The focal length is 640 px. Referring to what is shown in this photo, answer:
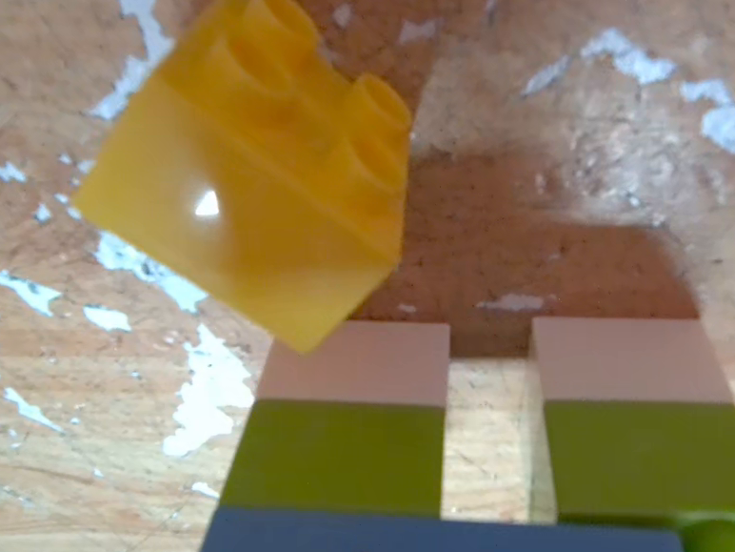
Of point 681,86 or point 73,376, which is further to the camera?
point 73,376

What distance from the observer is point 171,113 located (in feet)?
0.22

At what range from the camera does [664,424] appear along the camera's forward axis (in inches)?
3.72

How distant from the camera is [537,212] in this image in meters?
0.10

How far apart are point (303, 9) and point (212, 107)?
0.03 metres

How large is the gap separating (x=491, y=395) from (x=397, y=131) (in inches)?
2.51

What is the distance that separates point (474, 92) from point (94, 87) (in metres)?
0.06

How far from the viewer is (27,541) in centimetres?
17.6

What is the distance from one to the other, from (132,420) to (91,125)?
0.07 meters

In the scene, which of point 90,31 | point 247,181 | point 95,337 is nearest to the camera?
point 247,181

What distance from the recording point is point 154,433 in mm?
146

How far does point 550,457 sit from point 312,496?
0.04 meters

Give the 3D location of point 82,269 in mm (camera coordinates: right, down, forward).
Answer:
(-50, -1, 121)

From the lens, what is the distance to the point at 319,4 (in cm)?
8.9

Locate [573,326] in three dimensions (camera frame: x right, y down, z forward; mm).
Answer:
(38, 8, 114)

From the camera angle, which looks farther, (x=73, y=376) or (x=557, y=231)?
(x=73, y=376)

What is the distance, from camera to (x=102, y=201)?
0.238 feet

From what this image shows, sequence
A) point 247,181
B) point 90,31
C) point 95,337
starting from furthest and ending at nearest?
point 95,337 > point 90,31 > point 247,181

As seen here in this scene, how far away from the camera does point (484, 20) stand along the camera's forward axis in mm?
87

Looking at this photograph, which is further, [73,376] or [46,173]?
[73,376]

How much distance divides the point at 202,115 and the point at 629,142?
0.06 metres

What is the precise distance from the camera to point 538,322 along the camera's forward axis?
0.380ft

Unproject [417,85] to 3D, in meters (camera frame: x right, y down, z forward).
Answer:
(0.008, -0.026, 0.094)
